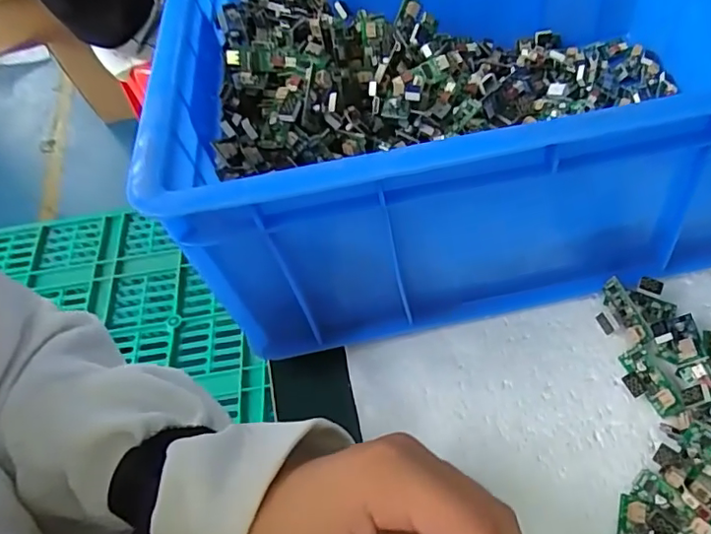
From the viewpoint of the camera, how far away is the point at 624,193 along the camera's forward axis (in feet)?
0.800

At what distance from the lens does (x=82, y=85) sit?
1488mm

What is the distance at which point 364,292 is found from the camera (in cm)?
28.6

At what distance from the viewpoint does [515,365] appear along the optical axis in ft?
0.941

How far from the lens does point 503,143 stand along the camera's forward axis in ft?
0.677

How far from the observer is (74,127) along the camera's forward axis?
1763 millimetres

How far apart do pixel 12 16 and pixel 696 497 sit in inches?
59.54

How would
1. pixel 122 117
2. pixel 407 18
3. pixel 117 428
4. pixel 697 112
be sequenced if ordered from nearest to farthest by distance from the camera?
1. pixel 697 112
2. pixel 117 428
3. pixel 407 18
4. pixel 122 117

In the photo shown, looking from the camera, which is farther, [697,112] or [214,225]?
[214,225]

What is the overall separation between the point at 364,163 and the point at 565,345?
15.7 cm

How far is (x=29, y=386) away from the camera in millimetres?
322

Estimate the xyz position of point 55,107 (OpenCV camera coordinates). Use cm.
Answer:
(-81.2, -44.2, 173.0)

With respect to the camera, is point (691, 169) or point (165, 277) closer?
point (691, 169)

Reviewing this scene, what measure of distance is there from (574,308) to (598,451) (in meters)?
0.081

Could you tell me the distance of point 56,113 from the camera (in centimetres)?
174.5

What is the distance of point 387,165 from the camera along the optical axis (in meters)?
0.214

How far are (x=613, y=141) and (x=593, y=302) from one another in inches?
4.60

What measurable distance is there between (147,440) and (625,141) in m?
0.254

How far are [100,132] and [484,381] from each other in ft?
5.607

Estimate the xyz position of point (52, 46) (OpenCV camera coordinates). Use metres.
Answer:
(-0.655, -0.490, 1.389)

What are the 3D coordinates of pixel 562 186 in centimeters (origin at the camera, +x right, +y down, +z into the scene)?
(9.4, -3.6, 23.4)

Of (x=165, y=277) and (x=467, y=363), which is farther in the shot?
(x=165, y=277)

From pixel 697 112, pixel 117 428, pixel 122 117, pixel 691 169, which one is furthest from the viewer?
pixel 122 117
